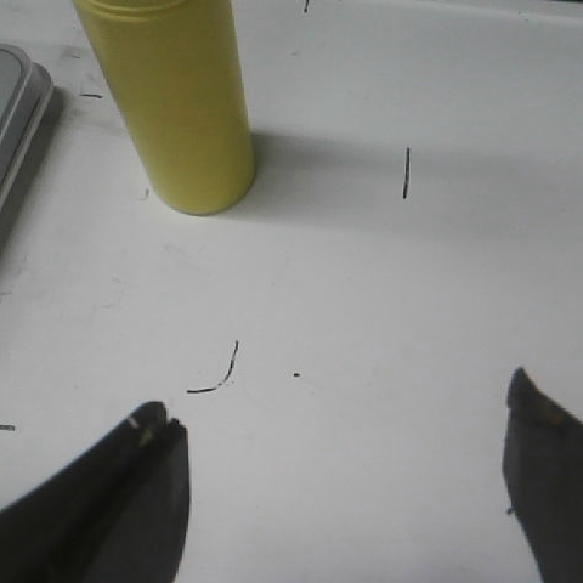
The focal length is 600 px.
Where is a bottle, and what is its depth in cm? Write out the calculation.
Position in the image: (177, 105)
Opposite edges: (119, 111), (243, 92)
Size in the image = √((243 - 119)² + (111 - 92)²) = 125 px
Actual size ≈ 5.8 cm
Depth = focal length × actual size / size in the image = 600 × 5.8 / 125 = 27.8 cm
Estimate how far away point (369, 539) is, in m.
0.28
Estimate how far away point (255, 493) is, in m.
0.29
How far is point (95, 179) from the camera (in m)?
0.36
